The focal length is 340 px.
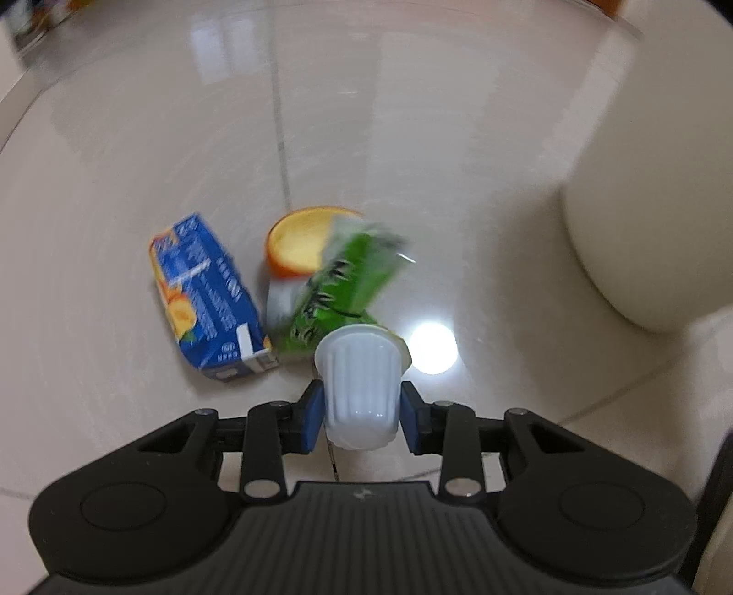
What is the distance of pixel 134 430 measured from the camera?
18.3cm

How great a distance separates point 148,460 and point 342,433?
7.4 cm

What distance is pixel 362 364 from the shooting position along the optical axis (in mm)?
129

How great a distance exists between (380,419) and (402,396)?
1.4 centimetres

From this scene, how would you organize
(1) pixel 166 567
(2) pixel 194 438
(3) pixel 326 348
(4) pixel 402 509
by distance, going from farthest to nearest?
(3) pixel 326 348 → (2) pixel 194 438 → (4) pixel 402 509 → (1) pixel 166 567

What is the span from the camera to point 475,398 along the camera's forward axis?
200 millimetres

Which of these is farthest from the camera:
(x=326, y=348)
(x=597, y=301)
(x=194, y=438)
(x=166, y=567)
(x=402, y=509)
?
(x=597, y=301)

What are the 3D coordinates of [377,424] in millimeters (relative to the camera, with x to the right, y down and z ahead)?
(3, 41, 122)

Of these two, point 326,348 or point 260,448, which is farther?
point 326,348

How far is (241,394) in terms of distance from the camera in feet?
0.65

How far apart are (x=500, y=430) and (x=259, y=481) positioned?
0.07 meters

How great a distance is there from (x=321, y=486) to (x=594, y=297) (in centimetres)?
25.6

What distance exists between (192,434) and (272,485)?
0.03 metres

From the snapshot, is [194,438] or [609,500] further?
[194,438]

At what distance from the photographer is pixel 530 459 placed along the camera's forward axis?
0.07 m

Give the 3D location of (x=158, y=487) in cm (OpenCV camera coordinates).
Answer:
(-4.3, 3.6, 5.4)

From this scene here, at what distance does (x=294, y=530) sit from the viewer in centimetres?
5.0

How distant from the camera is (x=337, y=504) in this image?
58 mm

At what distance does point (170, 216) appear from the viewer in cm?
23.5

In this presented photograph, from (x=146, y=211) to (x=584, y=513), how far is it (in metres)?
0.32

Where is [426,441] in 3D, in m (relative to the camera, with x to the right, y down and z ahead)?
(0.018, 0.040, 0.101)

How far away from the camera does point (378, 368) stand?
5.09 inches
